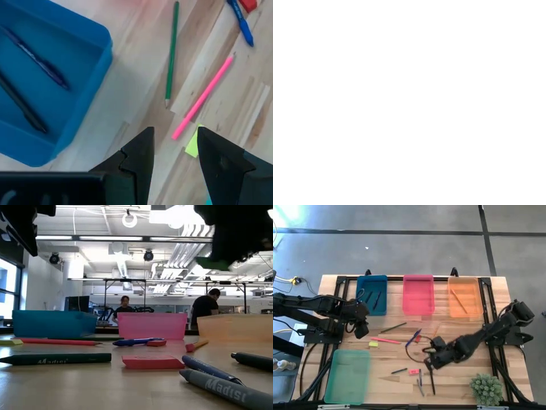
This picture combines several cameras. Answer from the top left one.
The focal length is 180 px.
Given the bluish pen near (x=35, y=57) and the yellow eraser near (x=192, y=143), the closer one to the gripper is the yellow eraser.
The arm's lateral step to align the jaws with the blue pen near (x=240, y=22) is 0.12m to the right.
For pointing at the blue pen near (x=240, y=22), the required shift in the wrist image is up.
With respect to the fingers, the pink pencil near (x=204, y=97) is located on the right.
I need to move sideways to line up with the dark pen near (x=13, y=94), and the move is 0.23m to the left.
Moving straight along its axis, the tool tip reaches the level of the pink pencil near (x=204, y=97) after 0.18m.
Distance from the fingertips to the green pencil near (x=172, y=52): 0.21m.
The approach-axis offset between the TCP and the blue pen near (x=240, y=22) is 0.24m.
